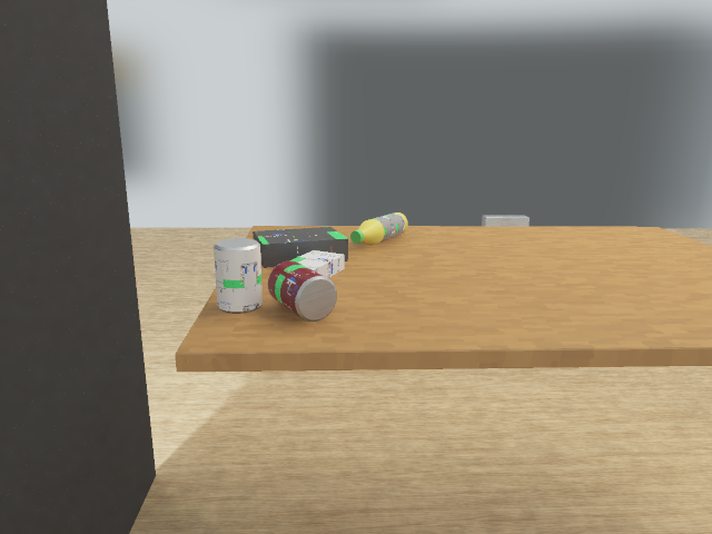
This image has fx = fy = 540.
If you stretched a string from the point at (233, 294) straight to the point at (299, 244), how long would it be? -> 0.302 m.
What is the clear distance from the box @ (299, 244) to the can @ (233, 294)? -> 0.191 m.
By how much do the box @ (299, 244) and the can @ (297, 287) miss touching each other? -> 0.206 m.
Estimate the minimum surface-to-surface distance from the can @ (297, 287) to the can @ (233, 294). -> 0.010 m.
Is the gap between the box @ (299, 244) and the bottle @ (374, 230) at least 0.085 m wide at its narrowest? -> No.
